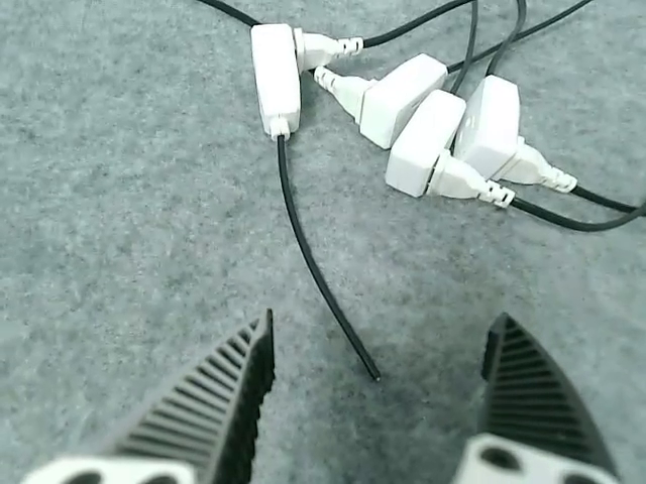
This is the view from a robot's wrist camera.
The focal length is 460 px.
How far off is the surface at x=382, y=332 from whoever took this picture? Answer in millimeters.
~177 millimeters
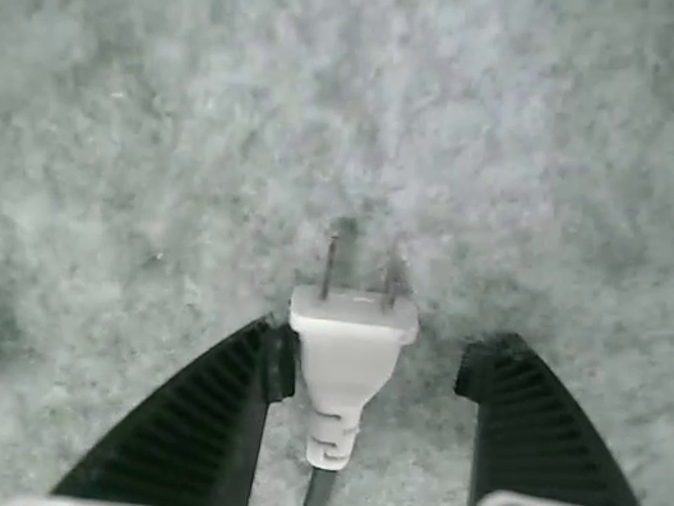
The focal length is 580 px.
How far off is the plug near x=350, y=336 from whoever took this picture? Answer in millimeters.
~119 millimeters
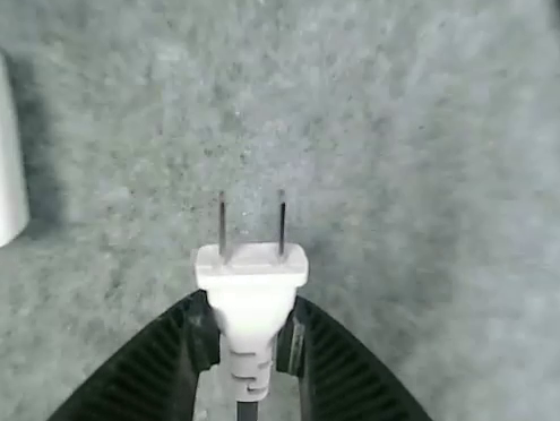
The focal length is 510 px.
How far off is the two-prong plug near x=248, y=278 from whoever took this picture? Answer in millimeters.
~121 millimeters
